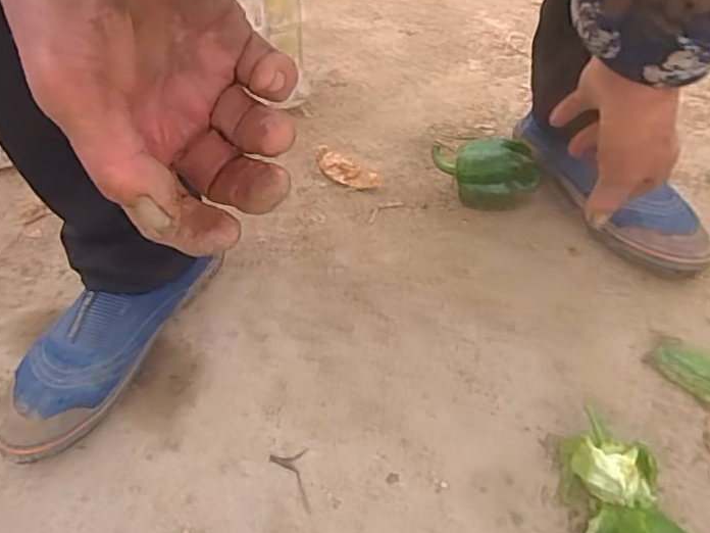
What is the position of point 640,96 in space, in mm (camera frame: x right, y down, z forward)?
(169, -104, 384)

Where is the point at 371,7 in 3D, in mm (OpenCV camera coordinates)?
(23, -405, 928)

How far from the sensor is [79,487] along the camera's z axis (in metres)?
0.40

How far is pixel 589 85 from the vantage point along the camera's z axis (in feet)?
1.34

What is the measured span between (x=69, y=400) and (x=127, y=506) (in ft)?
0.26

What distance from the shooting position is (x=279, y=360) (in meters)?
0.47

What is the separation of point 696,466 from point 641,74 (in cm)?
25.1

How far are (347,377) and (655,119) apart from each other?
0.881 ft

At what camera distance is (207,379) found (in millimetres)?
458

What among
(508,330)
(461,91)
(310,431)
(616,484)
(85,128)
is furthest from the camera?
(461,91)

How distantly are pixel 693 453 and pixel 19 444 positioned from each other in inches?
17.44

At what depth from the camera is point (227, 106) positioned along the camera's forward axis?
0.727 ft

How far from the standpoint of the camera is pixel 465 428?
442mm

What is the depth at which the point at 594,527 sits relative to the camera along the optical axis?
38.6 centimetres

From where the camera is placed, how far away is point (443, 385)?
0.47 meters

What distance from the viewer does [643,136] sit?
1.327ft

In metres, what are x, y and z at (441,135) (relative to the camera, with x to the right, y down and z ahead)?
(0.093, -0.149, 0.688)

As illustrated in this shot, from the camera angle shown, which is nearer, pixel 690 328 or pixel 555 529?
pixel 555 529

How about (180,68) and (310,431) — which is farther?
(310,431)

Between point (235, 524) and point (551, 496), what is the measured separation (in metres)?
0.20

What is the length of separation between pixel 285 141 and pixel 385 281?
35.0 cm

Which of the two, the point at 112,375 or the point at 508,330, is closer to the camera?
the point at 112,375

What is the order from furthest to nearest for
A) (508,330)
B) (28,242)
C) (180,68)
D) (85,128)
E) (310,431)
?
(28,242), (508,330), (310,431), (180,68), (85,128)
